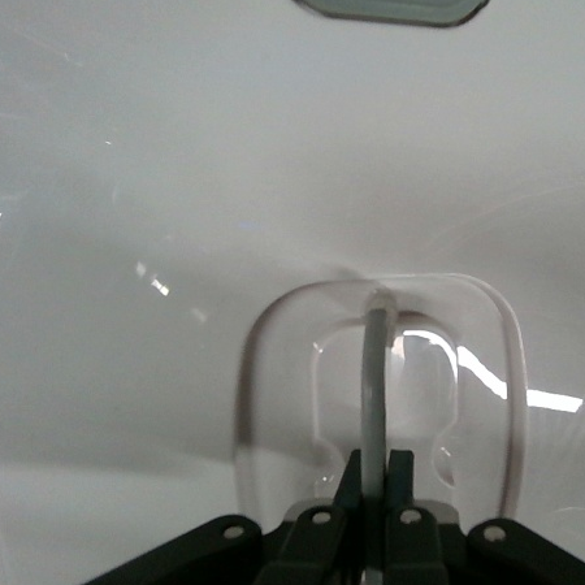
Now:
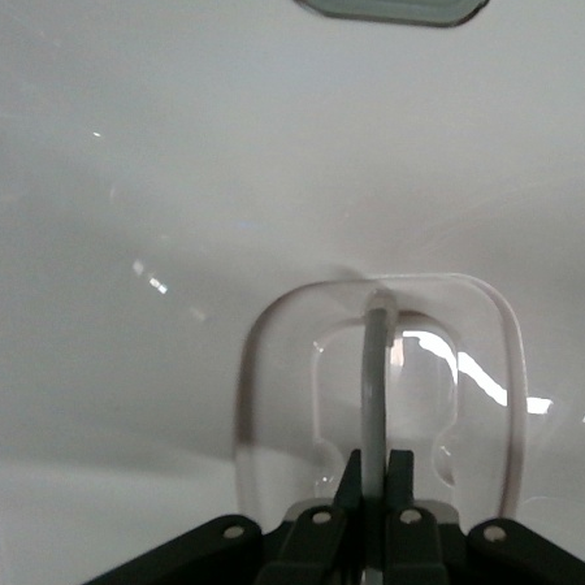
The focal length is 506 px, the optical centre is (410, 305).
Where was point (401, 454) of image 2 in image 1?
on the gripper
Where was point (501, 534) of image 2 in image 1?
on the gripper
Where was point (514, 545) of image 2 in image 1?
on the gripper
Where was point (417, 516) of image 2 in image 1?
on the gripper
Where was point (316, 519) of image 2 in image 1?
on the gripper
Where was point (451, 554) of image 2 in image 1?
on the gripper
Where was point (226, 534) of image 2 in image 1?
on the gripper
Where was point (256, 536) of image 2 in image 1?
on the gripper
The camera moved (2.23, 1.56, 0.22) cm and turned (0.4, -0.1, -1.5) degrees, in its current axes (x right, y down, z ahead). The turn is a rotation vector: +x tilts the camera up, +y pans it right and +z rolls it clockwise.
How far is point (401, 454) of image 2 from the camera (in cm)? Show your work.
In image 1: it moves with the camera, so can't triangulate
Depth by eye ≈ 15.5 cm
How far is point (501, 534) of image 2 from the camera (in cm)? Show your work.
In image 1: it moves with the camera, so can't triangulate
Depth by eye ≈ 10.9 cm
